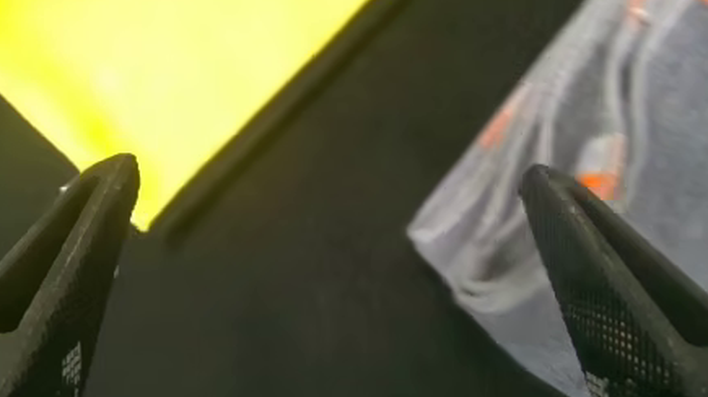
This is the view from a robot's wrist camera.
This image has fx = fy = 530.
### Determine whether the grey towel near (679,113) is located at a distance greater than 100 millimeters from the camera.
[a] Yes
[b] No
a

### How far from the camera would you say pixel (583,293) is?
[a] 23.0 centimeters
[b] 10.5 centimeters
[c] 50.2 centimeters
b

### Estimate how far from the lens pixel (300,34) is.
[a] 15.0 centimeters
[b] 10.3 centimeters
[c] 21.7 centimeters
c

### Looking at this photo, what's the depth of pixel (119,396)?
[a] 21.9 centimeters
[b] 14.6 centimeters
a

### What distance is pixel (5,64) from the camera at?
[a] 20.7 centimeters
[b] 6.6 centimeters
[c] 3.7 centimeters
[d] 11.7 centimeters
a

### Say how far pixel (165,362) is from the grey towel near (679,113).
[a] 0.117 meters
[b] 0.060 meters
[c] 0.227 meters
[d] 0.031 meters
c

